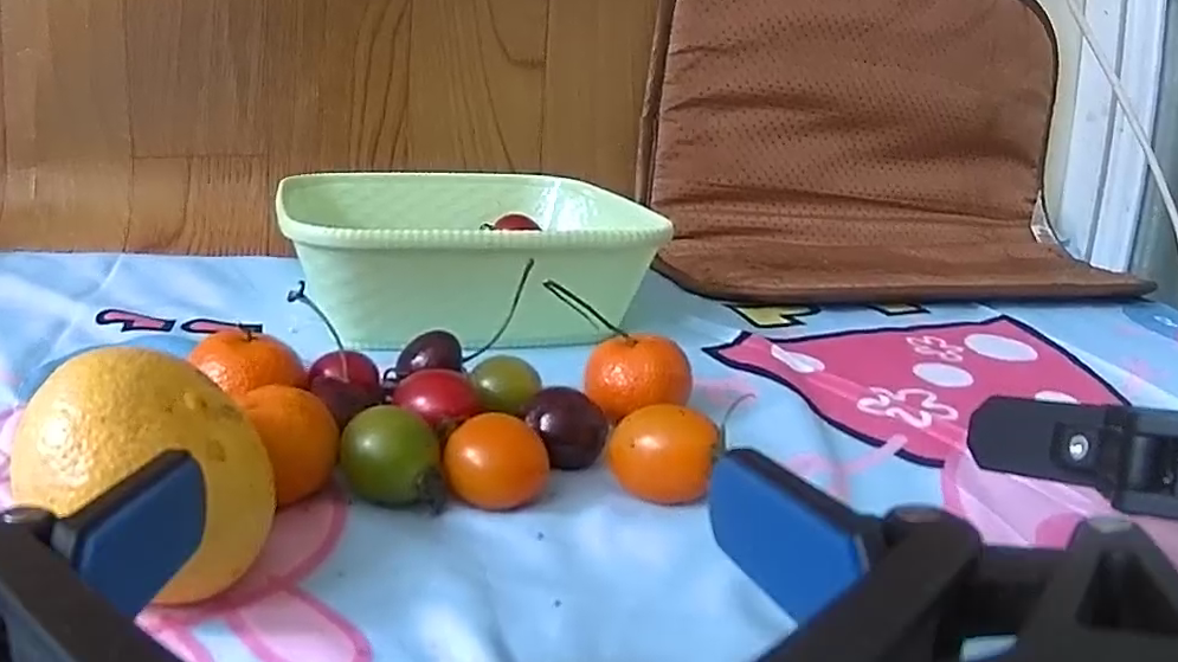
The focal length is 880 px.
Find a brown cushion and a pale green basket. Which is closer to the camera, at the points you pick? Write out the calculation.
Brown cushion: at (851, 117), depth: about 59.0 cm
Pale green basket: at (471, 271), depth: about 35.9 cm
Depths: 35.9 < 59.0
Answer: pale green basket
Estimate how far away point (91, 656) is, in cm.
6.6
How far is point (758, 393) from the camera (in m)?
0.34
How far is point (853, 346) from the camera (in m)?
0.40
